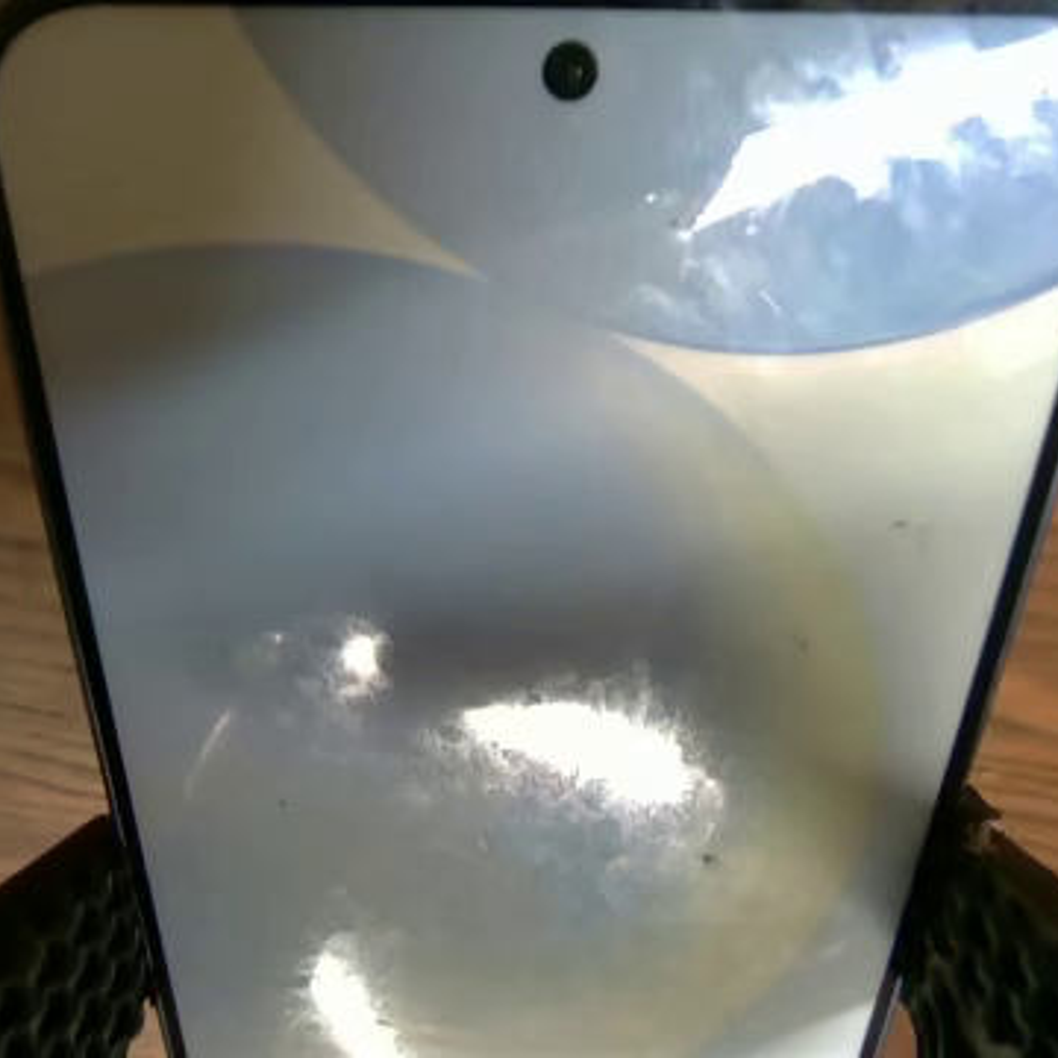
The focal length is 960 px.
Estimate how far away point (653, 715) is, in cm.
7.7
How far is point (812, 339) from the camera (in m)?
0.064
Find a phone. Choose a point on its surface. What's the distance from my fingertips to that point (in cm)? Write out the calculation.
Where the fingertips would meet: pixel (480, 869), depth ≈ 9.5 cm
Phone: pixel (556, 318), depth ≈ 6.3 cm
Ahead = object depth - fingertip depth = 6.3 - 9.5 = -3.2 cm
Right of the fingertips ≈ 0.5 cm
Down from the fingertips ≈ -4.8 cm
Distance = sqrt(ahead^2 + right^2 + down^2) = sqrt((-3.2)^2 + 0.5^2 + (-4.8)^2) = 5.8 cm
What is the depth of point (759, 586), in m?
0.072
